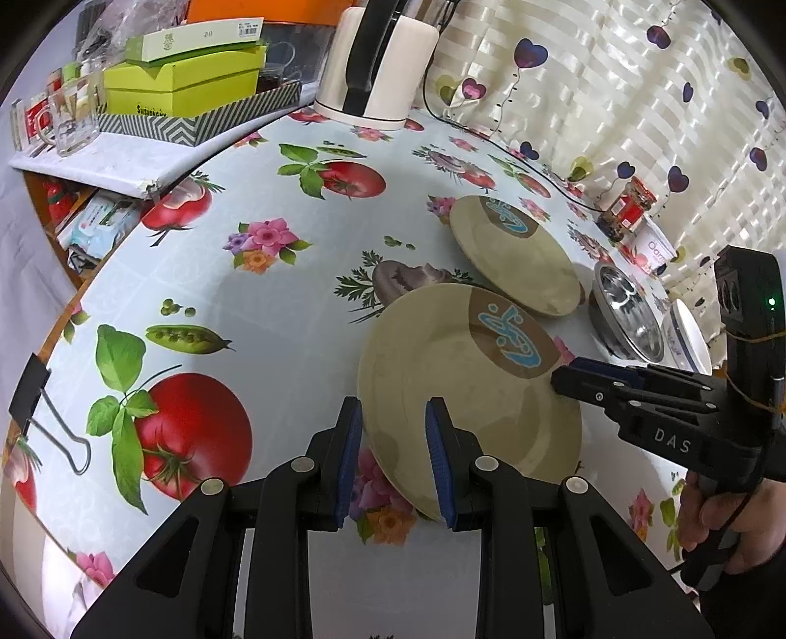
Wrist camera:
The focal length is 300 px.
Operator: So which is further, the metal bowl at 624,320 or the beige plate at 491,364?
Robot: The metal bowl
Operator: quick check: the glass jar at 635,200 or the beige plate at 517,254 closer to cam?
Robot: The beige plate
